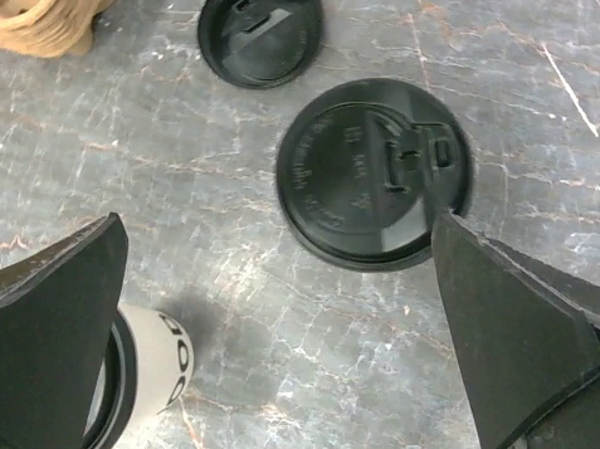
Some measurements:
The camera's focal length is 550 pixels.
teleop here, will the lid @ (x=374, y=162) fit between the pads at 0.13 metres open? (yes/no)
Yes
Give me the range from the camera to the lid @ (x=374, y=162). Give it in metres. Tell me briefly.
Estimated at 0.239 metres.
